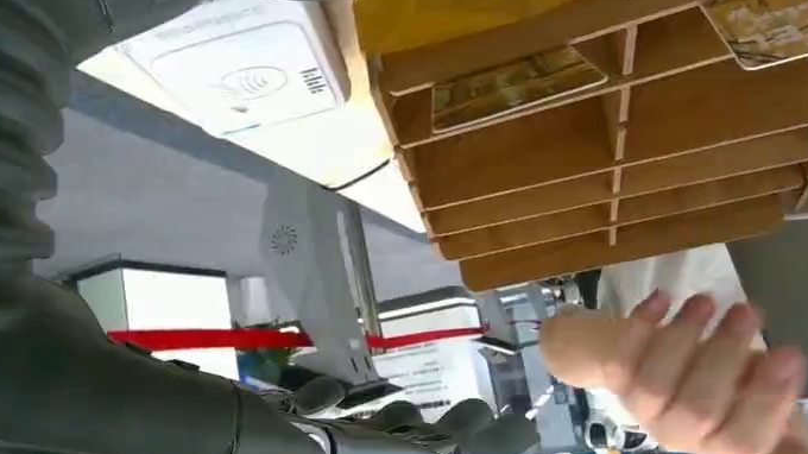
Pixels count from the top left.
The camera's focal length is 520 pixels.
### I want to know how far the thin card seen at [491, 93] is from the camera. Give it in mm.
Roughly 222mm

